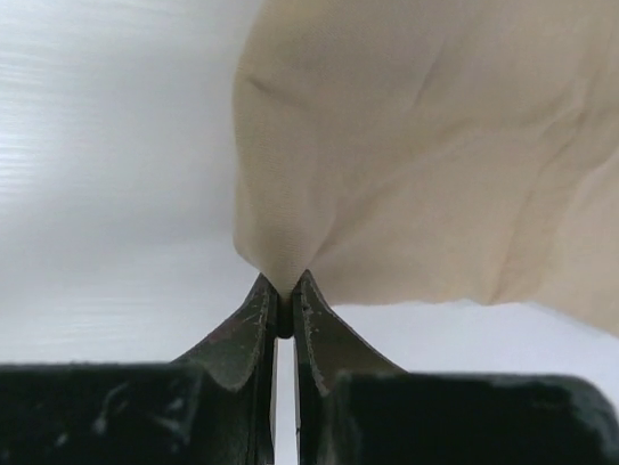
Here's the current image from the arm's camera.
what is distance of the spot at pixel 466,129 to the camera
Give it in millimetres. Answer in a sentence.
=> The camera is separated from the spot at pixel 466,129 by 218 millimetres.
Depth to the spot at pixel 304,304, please. Give it in millimetres. Answer in a sentence.
=> The camera is separated from the spot at pixel 304,304 by 110 millimetres.
Say whether the spot at pixel 31,60 sits closer to the lens than the spot at pixel 26,464 does.
=> No.
Is the camera closer to the spot at pixel 15,225 than to the spot at pixel 255,372?
=> No.
For this image, determine the depth of the spot at pixel 352,38. Give it in millimetres. Answer in a sentence.
=> As far as I can tell, the spot at pixel 352,38 is 181 millimetres from the camera.
How far apart, point to point, are the spot at pixel 352,38 and the spot at pixel 304,304 (millimetres)? Answer in a sentence.
=> The spot at pixel 304,304 lies at a distance from the spot at pixel 352,38 of about 122 millimetres.
